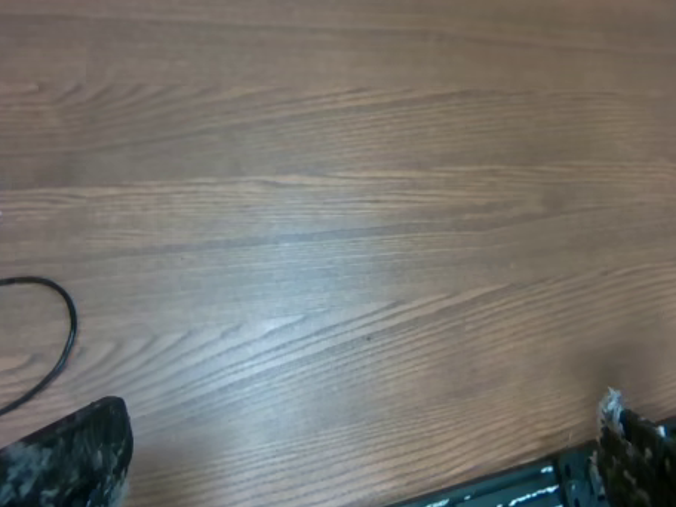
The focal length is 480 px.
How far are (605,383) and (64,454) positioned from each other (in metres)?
0.647

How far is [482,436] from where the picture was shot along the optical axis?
0.525 m

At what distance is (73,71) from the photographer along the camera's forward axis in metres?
0.539

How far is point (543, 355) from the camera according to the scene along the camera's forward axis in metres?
0.573

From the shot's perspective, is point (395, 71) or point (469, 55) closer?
point (395, 71)

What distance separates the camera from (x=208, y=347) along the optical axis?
0.486 m

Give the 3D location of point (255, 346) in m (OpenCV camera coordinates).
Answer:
(-0.083, 0.094, 0.497)

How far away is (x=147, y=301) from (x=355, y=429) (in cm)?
24.4

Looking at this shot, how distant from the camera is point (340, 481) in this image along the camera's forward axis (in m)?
0.476

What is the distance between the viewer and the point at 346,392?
19.84 inches

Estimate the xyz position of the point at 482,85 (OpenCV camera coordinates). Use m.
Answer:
(0.209, -0.243, 0.682)

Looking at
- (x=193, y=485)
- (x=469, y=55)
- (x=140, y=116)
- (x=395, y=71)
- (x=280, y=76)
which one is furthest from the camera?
(x=469, y=55)

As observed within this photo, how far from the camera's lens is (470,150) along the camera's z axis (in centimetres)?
64.1

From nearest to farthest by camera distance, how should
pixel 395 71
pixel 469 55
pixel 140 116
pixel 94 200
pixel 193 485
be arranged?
pixel 193 485 < pixel 94 200 < pixel 140 116 < pixel 395 71 < pixel 469 55

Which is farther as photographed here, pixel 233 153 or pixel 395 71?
pixel 395 71

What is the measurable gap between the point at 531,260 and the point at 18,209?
576 mm

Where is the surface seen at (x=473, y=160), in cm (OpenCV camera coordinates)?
(18.3, -12.4, 63.7)

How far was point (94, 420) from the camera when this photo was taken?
8.6 cm

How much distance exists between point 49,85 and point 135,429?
367mm

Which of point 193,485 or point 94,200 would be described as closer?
point 193,485

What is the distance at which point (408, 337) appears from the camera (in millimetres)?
539

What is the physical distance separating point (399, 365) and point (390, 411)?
0.050 meters
